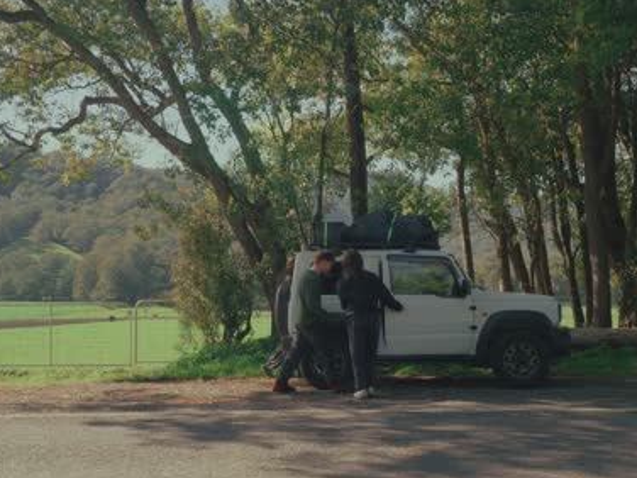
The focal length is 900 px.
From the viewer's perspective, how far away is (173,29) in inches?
729

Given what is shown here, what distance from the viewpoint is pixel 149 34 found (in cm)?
1761

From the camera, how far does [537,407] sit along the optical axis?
9.84 meters

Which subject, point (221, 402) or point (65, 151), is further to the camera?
point (65, 151)

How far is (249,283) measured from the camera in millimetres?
21895

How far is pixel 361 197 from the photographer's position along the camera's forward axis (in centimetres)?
1869

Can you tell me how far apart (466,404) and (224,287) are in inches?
505

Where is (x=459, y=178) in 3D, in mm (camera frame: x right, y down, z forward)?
(4591, -1953, 29032)

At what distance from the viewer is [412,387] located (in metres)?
12.3

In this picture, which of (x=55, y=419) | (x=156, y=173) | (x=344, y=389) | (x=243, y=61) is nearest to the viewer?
(x=55, y=419)

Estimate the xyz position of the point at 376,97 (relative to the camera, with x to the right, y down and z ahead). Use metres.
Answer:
(1.29, -3.10, 19.77)

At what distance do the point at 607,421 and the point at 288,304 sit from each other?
5.16 m

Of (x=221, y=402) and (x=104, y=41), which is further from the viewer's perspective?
(x=104, y=41)

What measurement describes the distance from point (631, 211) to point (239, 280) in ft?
32.0

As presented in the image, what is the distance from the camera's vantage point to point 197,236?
22.8 meters

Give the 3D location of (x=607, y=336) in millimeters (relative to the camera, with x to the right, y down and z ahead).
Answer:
(5161, 1743, 15760)

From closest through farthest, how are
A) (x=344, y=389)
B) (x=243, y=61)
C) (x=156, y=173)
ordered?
(x=344, y=389) → (x=243, y=61) → (x=156, y=173)

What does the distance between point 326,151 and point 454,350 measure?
6068mm

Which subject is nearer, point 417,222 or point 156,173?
point 417,222

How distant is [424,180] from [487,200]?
11.5 ft

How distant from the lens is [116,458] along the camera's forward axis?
754 cm

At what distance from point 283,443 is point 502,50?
1021 centimetres

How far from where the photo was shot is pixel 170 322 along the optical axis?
2810 centimetres
